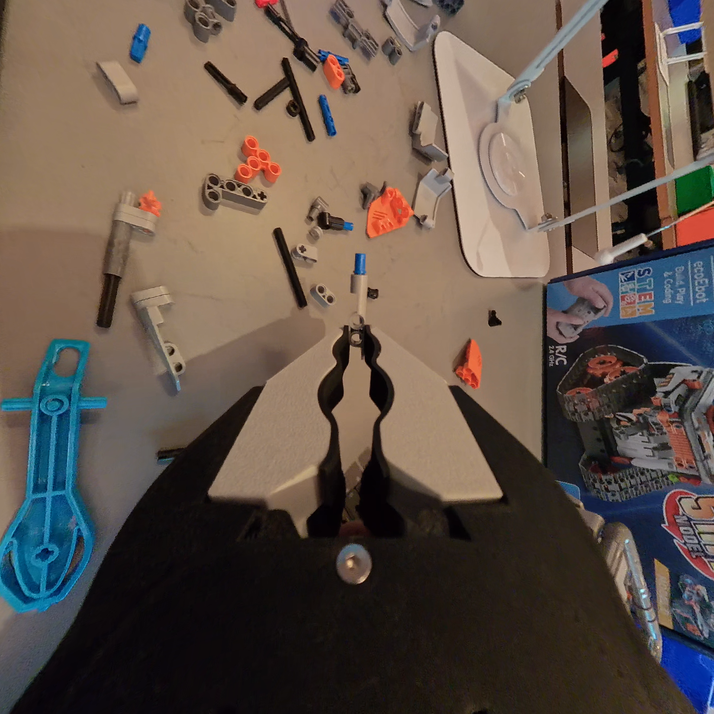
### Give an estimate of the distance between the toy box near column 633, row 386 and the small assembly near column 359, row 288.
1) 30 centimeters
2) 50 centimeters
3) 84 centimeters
1

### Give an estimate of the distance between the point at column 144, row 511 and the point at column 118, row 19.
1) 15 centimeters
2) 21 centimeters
2

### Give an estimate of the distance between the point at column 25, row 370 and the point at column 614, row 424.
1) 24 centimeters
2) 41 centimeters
2

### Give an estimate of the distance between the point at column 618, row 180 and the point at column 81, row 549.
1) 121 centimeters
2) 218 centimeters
2

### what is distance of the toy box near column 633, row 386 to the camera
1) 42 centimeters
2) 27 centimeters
2

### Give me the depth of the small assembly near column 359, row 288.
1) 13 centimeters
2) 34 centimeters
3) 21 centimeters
1

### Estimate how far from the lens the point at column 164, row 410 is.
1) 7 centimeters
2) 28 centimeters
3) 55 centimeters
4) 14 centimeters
4

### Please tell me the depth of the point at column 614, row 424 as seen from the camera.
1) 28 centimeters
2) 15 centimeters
1

